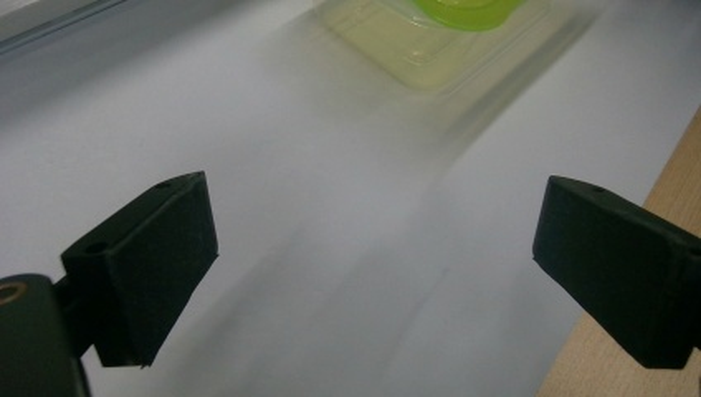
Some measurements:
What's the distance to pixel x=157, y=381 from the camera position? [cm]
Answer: 10.9 centimeters.
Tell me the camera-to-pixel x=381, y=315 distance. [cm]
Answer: 12.3 centimeters.
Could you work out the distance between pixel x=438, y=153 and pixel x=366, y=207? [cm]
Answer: 4.4 centimeters.
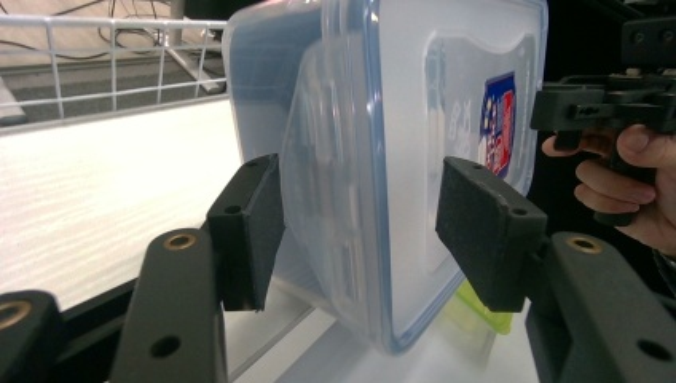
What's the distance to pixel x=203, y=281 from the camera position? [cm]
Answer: 6.1 centimeters.
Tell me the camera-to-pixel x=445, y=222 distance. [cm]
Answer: 10.3 centimeters.
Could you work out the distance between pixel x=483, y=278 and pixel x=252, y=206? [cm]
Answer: 5.8 centimeters.
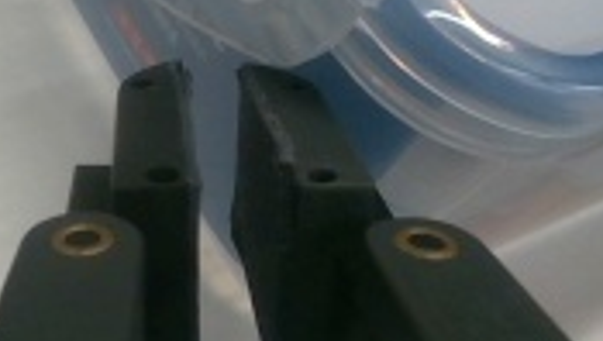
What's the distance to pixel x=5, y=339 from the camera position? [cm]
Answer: 5.9 centimeters.
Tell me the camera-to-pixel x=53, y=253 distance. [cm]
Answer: 7.3 centimeters.
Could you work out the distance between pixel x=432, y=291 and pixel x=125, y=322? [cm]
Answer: 2.9 centimeters.
